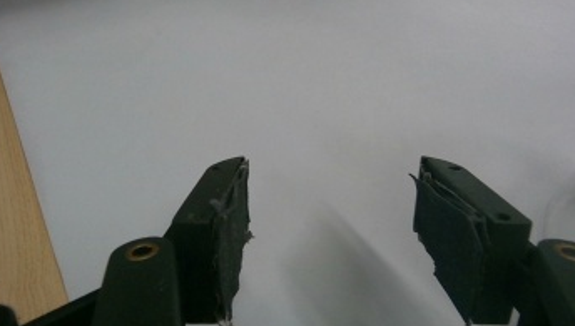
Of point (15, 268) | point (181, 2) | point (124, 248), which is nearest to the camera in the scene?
point (124, 248)

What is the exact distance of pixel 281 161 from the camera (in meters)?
0.158

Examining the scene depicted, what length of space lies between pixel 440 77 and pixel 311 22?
0.090 m

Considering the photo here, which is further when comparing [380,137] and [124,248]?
[380,137]

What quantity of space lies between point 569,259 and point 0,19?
326 mm

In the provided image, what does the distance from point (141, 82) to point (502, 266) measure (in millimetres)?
188

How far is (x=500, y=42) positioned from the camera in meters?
0.215

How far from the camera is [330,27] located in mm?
230

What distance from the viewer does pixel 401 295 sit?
0.389 feet

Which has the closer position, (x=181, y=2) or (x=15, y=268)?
(x=15, y=268)

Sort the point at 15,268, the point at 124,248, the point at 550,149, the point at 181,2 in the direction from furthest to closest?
the point at 181,2 > the point at 550,149 > the point at 15,268 > the point at 124,248

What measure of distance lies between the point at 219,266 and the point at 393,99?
14.0 centimetres

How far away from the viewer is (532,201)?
140 mm

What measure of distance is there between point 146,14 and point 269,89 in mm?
121

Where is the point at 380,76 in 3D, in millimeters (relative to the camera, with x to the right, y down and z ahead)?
(51, -47, 196)

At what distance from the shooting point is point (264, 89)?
0.191m

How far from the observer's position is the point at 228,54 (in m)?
0.213

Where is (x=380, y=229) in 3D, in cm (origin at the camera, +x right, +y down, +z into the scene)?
(3.5, 2.5, 13.5)

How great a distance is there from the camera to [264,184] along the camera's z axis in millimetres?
151

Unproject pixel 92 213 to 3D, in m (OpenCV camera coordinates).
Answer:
(-0.076, 0.020, 0.144)

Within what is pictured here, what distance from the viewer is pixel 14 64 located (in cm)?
21.4

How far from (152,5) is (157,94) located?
10.1 centimetres

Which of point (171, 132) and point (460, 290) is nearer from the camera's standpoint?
point (460, 290)
